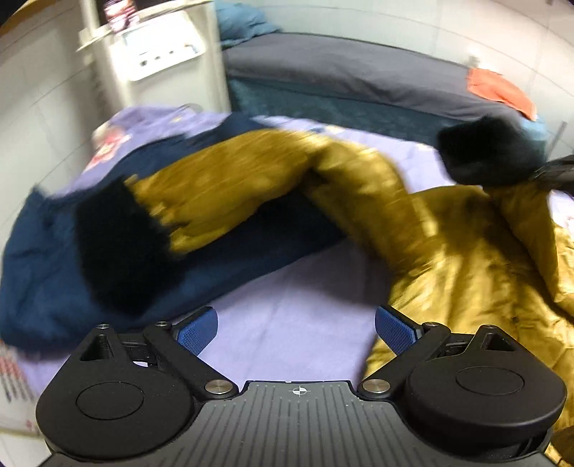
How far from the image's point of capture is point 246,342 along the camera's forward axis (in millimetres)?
302

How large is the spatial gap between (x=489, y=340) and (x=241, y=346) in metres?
0.27

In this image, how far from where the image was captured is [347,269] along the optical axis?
34.9cm

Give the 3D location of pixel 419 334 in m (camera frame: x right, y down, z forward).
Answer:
(0.050, 0.037, 0.097)

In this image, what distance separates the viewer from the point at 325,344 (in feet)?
0.98

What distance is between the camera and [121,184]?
24.8 cm

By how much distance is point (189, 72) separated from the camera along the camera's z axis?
659 mm

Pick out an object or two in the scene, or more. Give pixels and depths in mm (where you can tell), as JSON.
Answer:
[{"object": "white cabinet", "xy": [161, 50], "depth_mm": 555}, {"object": "mustard-gold shiny jacket", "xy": [448, 259], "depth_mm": 266}, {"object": "lilac sheet", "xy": [287, 323], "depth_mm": 316}, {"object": "dark grey cover", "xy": [359, 68], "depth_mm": 883}, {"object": "folded navy garment", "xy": [40, 273]}, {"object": "orange cloth", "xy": [502, 90], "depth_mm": 727}]

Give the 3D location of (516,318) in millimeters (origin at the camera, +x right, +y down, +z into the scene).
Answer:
(225, 75, 198)

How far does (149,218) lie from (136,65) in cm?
63.6

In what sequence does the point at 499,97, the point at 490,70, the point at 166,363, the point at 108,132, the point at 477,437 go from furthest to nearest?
the point at 490,70
the point at 499,97
the point at 108,132
the point at 166,363
the point at 477,437

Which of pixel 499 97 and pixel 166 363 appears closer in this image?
pixel 166 363

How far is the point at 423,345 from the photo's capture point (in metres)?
0.08

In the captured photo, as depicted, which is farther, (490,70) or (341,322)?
(490,70)

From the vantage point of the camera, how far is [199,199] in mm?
227

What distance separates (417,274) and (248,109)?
1.17 m

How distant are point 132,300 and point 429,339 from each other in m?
0.25

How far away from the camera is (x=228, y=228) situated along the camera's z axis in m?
0.25
